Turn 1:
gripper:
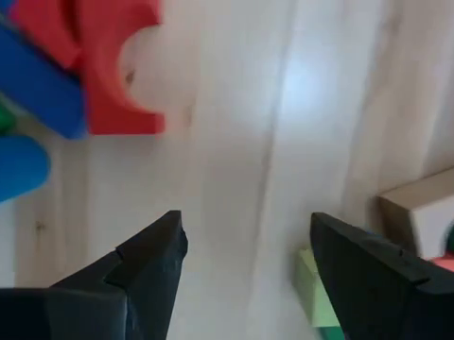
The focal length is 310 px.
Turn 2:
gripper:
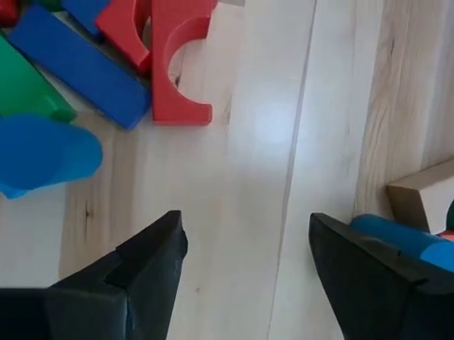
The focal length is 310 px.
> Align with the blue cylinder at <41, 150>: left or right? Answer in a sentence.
For alignment with the blue cylinder at <41, 150>, the direction of travel is left.
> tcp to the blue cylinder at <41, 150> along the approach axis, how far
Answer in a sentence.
To be level with the blue cylinder at <41, 150>, the gripper must still advance 0.02 m.
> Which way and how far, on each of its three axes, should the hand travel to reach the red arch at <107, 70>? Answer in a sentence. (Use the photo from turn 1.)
Relative to the gripper's fingertips, the red arch at <107, 70> is positioned 0.06 m left, 0.05 m up and 0.04 m forward.
